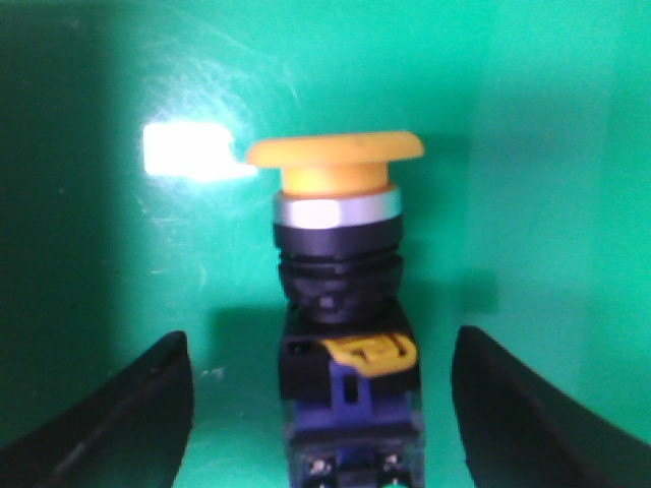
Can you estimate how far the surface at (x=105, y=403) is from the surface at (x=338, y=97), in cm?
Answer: It comes to 8.7 cm.
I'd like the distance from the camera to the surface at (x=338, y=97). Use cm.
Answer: It's roughly 12.8 cm from the lens.
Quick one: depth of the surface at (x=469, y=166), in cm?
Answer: Roughly 13.3 cm.
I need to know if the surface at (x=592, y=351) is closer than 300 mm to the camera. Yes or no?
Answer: yes
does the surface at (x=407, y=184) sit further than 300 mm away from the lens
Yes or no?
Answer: no
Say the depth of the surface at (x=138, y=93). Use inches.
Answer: Roughly 4.9 in.
